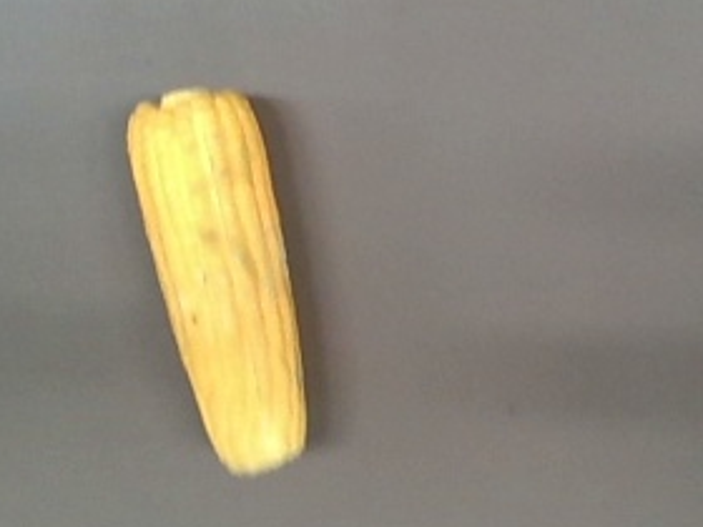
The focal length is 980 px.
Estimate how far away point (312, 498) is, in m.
0.44
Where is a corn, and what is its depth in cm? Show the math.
Pixel: (197, 146)
Endpoints: (183, 92), (264, 470)
Size in pixels = √((264 − 183)² + (470 − 92)²) = 387 px
Real size ≈ 15.4 cm
Depth = focal length × real size / size in pixels = 980 × 15.4 / 387 = 39.0 cm
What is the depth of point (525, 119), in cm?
39.4
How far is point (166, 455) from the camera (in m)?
0.44
